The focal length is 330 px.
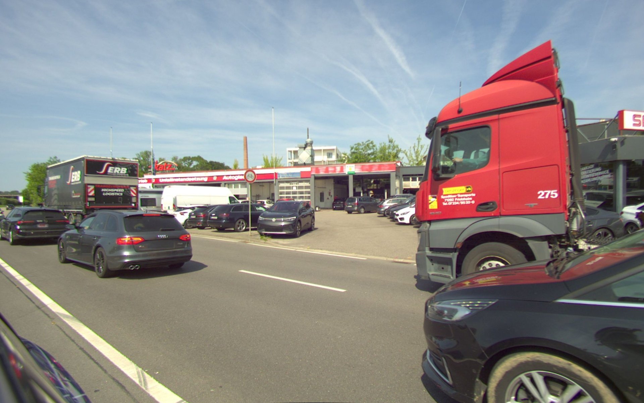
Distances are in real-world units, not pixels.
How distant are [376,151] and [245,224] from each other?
42.2 meters

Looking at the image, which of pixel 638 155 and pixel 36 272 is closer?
pixel 638 155

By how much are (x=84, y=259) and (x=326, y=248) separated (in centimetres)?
720

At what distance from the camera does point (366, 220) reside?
25240mm

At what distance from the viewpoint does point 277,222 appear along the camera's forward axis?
14.6 metres

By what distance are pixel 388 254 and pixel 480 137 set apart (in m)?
5.82

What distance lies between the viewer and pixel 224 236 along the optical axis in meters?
15.6

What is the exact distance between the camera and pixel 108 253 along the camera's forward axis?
6626mm

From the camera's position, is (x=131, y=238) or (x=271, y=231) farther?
(x=271, y=231)

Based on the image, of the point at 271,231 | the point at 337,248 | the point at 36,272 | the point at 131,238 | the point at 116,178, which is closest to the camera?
the point at 131,238

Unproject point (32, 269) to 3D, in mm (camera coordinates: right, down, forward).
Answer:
(-6796, 1595, 7983)

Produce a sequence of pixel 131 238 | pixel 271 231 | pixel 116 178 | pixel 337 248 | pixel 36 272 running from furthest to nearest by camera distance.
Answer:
pixel 116 178 > pixel 271 231 > pixel 337 248 > pixel 36 272 > pixel 131 238

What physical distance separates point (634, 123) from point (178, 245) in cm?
729

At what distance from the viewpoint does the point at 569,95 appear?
4672 mm

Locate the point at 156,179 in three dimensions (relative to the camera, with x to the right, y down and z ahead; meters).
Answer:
(-25.83, -3.30, 53.82)

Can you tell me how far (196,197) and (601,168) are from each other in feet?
75.1

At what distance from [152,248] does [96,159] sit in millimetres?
12953

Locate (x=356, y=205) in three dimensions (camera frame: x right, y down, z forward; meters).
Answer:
(3.81, 0.50, 32.55)

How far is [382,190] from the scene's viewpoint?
51.1m

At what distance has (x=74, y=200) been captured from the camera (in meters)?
17.6

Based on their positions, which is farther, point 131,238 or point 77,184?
point 77,184

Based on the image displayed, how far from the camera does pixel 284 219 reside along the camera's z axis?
14657 mm

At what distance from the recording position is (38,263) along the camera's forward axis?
29.1 ft
